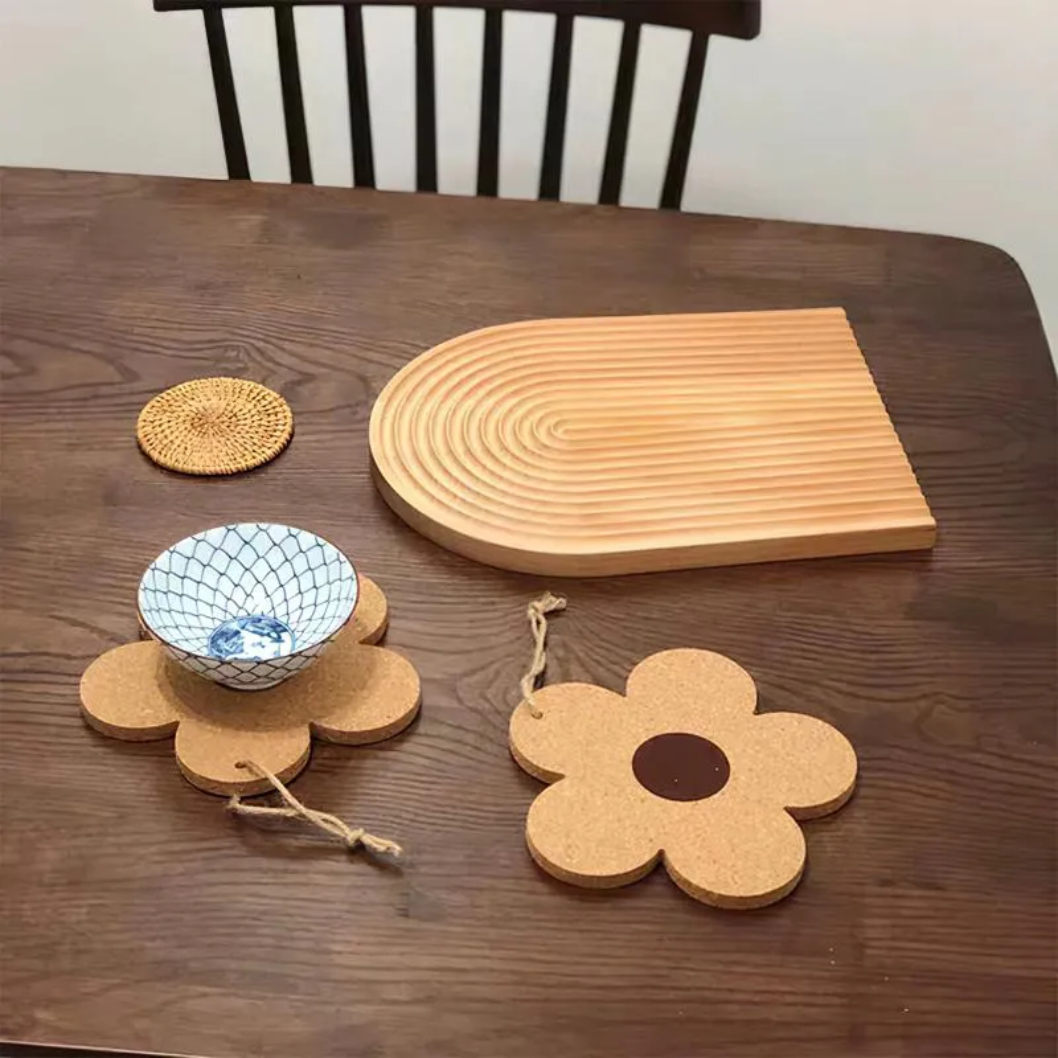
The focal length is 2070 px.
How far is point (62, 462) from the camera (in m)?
1.21
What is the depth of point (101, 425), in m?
1.24
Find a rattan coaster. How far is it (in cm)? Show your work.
Pixel: (214, 426)
Opposite edges: (136, 431), (292, 421)
Span in pixels = sqrt((292 - 136)^2 + (431 - 421)^2) = 156 px
Physical span: about 9.3 cm
Depth = focal length * physical span / span in pixels = 2070 * 9.3 / 156 = 123.4 cm
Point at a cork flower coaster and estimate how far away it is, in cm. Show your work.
Pixel: (677, 779)
Opposite edges: (519, 763), (847, 798)
Span in pixels = sqrt((847 - 519)^2 + (798 - 763)^2) = 330 px
Physical span: about 16.5 cm
Depth = focal length * physical span / span in pixels = 2070 * 16.5 / 330 = 103.5 cm
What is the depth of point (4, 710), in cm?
106.7
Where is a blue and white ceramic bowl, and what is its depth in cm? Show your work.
Pixel: (247, 602)
Opposite edges: (142, 610), (359, 591)
Span in pixels = sqrt((359 - 142)^2 + (610 - 591)^2) = 218 px
Physical span: about 11.6 cm
Depth = focal length * physical span / span in pixels = 2070 * 11.6 / 218 = 110.1 cm
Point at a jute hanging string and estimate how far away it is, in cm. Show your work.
Pixel: (308, 816)
Opposite edges: (236, 766), (400, 856)
Span in pixels = sqrt((400 - 236)^2 + (856 - 766)^2) = 187 px
Physical span: about 9.2 cm
Depth = focal length * physical span / span in pixels = 2070 * 9.2 / 187 = 101.8 cm
